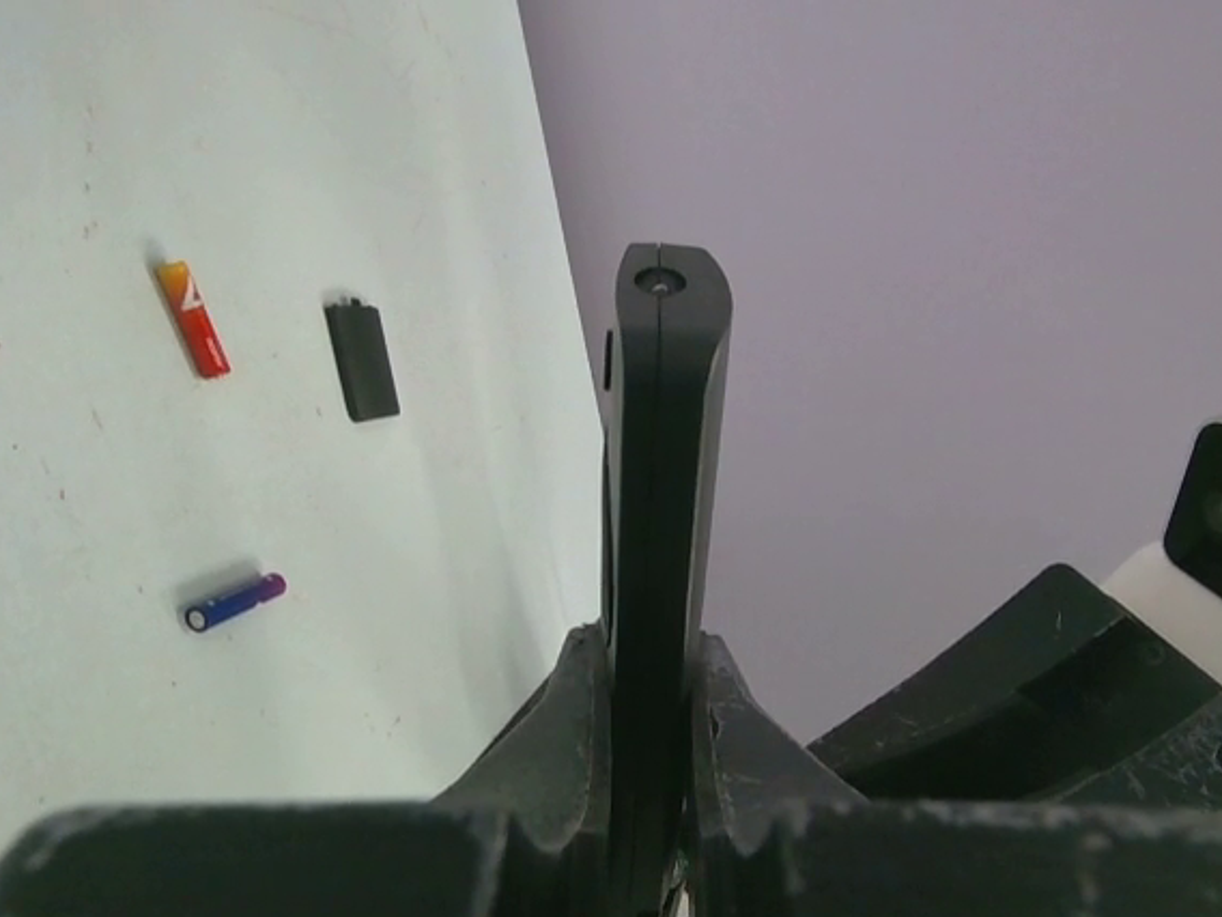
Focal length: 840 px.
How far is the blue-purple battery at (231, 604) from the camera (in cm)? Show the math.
Actual size: about 4.1 cm
Endpoints: (187, 622), (285, 583)
Size in the image = sqrt((285 - 187)^2 + (622 - 583)^2) = 105 px
Depth = focal length * actual size / size in the image = 840 * 4.1 / 105 = 32.8 cm
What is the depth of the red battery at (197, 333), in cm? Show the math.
Actual size: about 4.4 cm
Endpoints: (167, 261), (216, 378)
Size in the image = sqrt((216 - 167)^2 + (378 - 261)^2) = 127 px
Depth = focal length * actual size / size in the image = 840 * 4.4 / 127 = 29.1 cm
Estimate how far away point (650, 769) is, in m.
0.110
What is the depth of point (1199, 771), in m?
0.162
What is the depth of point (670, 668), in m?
0.104
